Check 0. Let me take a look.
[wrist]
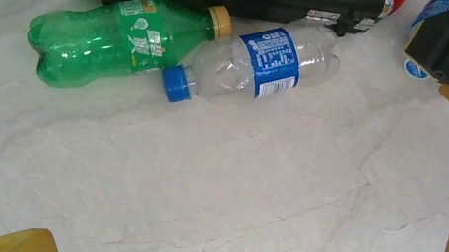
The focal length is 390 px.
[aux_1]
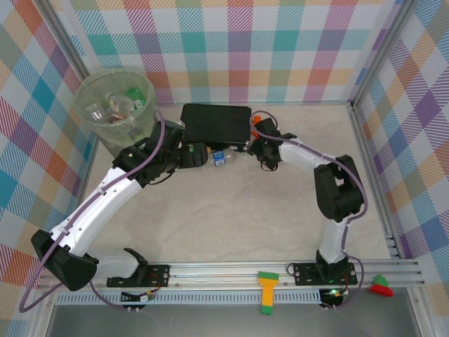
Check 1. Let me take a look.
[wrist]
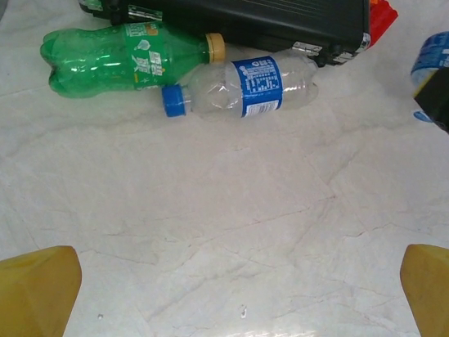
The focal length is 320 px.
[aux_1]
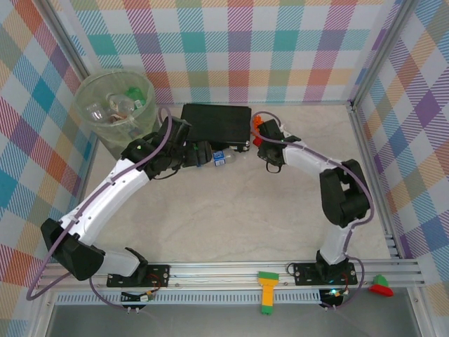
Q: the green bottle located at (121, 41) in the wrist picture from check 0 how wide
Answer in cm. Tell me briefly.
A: I'd say 5.6cm.
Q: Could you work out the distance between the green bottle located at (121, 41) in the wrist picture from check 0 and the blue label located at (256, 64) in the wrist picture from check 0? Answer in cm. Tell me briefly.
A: Straight line: 10.8cm.
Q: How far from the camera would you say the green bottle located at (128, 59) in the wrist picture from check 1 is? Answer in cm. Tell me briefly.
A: It's roughly 27.4cm from the lens.
